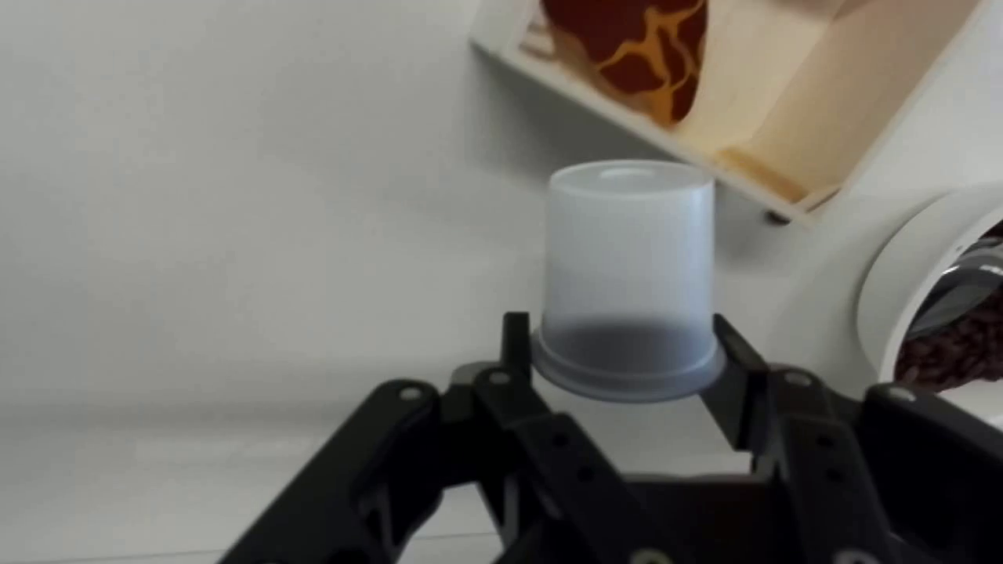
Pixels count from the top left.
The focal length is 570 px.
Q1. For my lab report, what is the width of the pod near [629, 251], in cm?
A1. roughly 4.3 centimetres

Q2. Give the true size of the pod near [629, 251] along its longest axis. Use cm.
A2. roughly 6.4 centimetres

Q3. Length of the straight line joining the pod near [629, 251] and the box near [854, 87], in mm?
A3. roughly 133 millimetres

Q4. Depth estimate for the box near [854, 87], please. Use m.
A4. roughly 0.206 metres

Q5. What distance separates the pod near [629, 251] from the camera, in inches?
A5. roughly 5.4 inches

